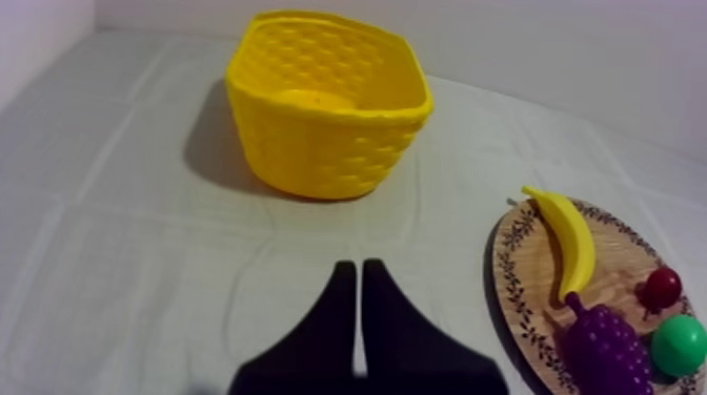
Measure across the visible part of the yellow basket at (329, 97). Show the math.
True size ≈ 17.6 cm
Opposite edges: (226, 78), (414, 134)
Apparent size = √((414 − 226)² + (134 − 78)²) = 196 px
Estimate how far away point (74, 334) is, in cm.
24.3
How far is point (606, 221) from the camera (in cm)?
47.5
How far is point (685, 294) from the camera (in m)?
0.400
